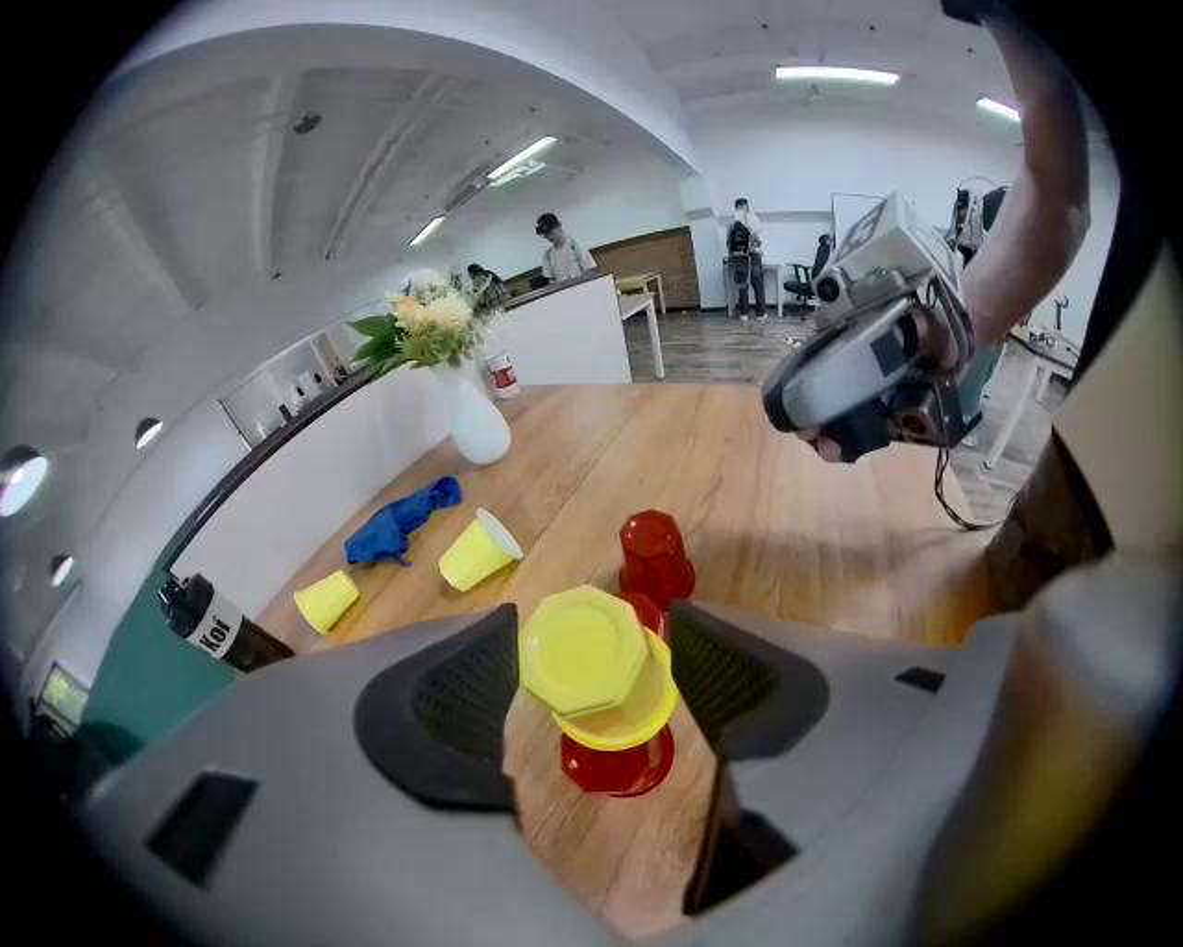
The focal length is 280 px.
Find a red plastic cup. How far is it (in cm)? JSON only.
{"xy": [658, 570], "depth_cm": 20.5}
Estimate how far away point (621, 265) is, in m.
3.99
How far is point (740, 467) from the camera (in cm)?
34.9
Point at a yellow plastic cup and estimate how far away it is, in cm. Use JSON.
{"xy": [487, 548], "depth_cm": 27.6}
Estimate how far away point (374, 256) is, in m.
3.30
